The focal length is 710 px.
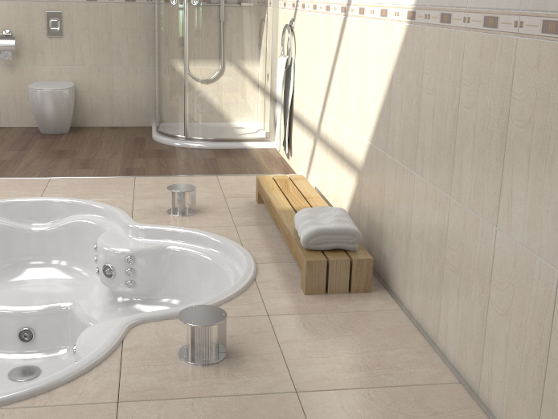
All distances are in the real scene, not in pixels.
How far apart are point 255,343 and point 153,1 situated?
404cm

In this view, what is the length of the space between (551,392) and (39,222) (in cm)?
284

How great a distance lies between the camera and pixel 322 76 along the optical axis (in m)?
3.77

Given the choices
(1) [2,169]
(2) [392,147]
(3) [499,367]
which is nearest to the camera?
(3) [499,367]

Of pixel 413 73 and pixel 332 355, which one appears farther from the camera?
pixel 413 73

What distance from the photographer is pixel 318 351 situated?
2.30m

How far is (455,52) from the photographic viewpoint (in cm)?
214

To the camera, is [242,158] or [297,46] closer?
[297,46]

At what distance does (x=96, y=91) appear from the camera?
5.78 meters

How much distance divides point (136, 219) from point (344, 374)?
5.55ft

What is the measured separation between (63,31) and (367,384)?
4.44 metres

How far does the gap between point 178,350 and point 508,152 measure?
1160 millimetres

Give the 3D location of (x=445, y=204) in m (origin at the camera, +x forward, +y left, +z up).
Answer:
(2.26, -0.52, 0.02)

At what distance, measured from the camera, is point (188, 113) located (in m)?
5.15

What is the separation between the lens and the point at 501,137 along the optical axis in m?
1.89

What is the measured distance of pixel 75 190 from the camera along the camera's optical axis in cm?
399

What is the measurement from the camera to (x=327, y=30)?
3.65 meters

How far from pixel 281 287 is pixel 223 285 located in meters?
0.43

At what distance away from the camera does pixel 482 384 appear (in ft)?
6.71

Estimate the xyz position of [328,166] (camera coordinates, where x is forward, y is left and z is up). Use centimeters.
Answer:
(370, -26, 23)

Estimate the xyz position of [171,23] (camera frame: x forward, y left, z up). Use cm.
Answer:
(504, 77, 133)

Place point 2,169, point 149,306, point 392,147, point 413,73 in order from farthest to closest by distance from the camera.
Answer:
point 2,169
point 149,306
point 392,147
point 413,73

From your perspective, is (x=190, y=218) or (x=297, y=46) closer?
(x=190, y=218)
